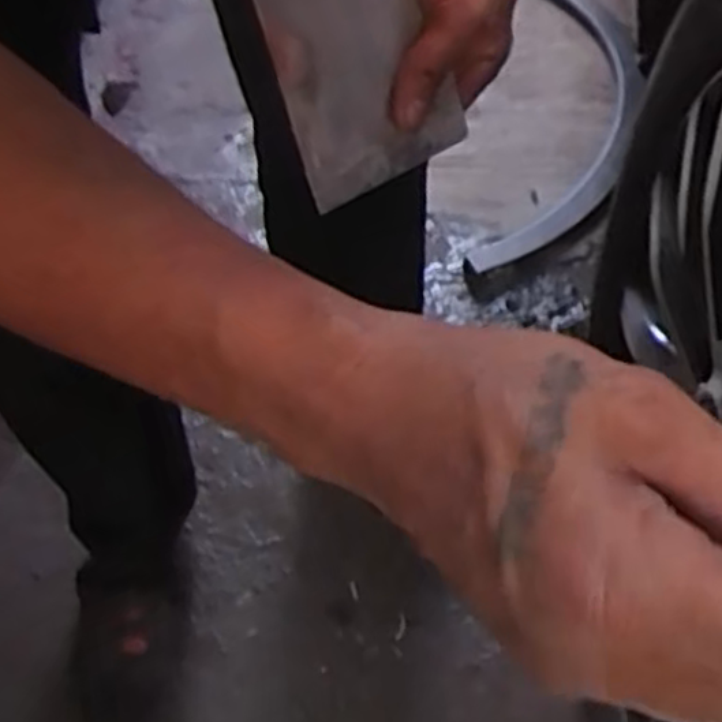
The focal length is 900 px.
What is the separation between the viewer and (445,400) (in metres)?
0.21

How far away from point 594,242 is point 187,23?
738mm

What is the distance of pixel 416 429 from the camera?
219 mm

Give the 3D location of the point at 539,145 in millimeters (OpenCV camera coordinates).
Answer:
(245, -296, 1280)

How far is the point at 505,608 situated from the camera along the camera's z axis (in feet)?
0.65

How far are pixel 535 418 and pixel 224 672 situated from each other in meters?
0.71

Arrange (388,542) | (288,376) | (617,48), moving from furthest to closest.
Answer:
(617,48)
(388,542)
(288,376)

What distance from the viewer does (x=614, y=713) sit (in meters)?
0.73

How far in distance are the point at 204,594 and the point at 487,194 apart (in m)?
0.66

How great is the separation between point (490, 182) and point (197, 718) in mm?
786

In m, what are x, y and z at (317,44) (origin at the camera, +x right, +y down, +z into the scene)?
(-0.022, -0.154, 0.450)

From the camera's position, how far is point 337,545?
3.014 ft

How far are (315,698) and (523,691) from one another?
19.2 centimetres

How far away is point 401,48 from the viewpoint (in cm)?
46.0

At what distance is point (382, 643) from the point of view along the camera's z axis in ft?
2.82

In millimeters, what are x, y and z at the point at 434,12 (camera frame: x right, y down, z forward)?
(35, -166, 446)

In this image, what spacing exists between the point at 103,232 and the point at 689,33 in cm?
54.1

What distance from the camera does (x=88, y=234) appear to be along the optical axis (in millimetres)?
255

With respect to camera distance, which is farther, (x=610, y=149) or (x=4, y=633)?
(x=610, y=149)

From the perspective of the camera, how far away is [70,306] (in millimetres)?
262

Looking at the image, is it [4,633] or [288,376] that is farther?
[4,633]

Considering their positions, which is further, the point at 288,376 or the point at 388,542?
the point at 388,542

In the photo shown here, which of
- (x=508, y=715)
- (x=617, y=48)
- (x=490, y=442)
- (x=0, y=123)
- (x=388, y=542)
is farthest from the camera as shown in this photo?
(x=617, y=48)
